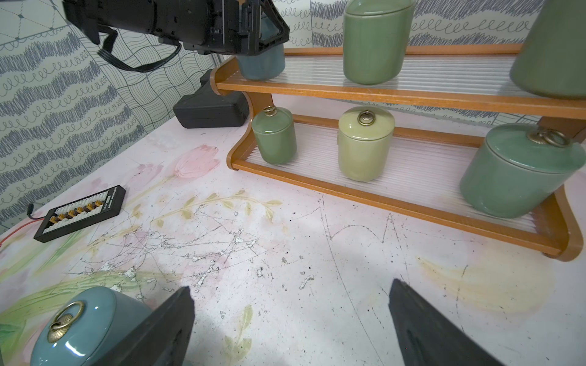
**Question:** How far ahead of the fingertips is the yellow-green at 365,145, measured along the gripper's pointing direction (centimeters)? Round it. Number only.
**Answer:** 22

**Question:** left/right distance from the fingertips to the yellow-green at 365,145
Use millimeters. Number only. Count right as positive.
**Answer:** 103

